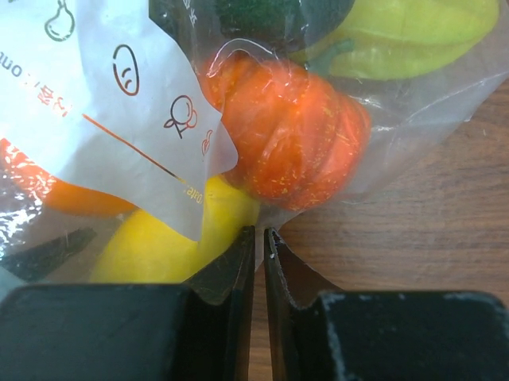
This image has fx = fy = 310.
Q1. Is the orange pumpkin at (299, 134) positioned to the left or right of the gripper in this frame?
A1. right

